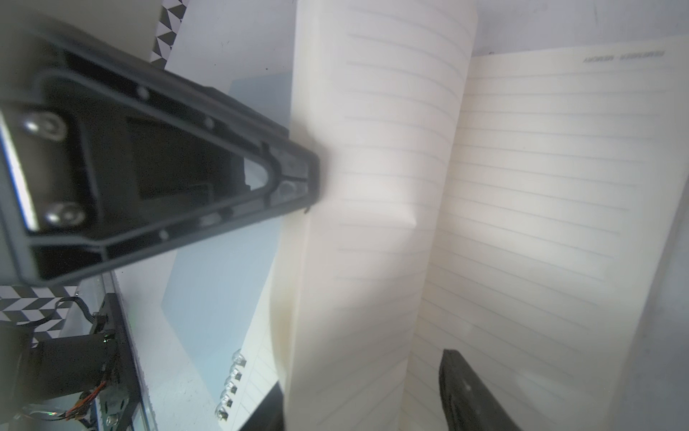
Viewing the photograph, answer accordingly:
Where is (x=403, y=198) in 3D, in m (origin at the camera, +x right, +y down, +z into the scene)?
(0.020, -0.007, 0.090)

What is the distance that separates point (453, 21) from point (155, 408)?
361mm

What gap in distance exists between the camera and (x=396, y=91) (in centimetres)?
7.9

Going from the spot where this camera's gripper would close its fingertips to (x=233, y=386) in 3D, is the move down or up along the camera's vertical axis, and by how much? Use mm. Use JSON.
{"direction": "down", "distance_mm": 67}

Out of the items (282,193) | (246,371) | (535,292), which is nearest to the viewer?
(282,193)

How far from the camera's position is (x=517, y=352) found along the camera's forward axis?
0.10m

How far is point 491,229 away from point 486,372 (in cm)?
5.6

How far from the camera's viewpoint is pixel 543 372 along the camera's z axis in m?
0.09

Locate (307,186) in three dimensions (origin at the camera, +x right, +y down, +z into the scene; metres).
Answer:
(-0.013, -0.009, 0.074)

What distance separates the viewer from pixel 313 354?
8.3 cm

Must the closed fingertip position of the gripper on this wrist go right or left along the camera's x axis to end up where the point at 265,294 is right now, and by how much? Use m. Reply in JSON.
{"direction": "left", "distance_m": 0.067}

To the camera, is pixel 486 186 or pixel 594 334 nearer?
pixel 594 334

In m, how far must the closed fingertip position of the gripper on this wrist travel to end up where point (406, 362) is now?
0.03

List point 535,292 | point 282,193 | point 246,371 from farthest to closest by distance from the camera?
point 246,371
point 535,292
point 282,193

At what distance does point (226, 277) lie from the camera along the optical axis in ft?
0.69

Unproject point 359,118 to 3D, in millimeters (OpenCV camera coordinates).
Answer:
(3, -30, 77)

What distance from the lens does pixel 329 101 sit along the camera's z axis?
0.07 metres

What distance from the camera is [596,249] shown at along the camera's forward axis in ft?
0.28

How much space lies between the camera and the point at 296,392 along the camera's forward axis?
7.6cm

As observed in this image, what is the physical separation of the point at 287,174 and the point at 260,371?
15.3 centimetres

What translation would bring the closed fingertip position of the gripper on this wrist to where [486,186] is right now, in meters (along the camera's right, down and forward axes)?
(0.057, -0.065, 0.015)

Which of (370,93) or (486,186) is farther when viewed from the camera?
(486,186)

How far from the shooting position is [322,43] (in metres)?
0.07

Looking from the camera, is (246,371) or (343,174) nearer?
(343,174)

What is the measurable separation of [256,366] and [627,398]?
0.613 feet

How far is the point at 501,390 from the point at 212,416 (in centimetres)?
20.9

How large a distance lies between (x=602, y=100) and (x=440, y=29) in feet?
0.23
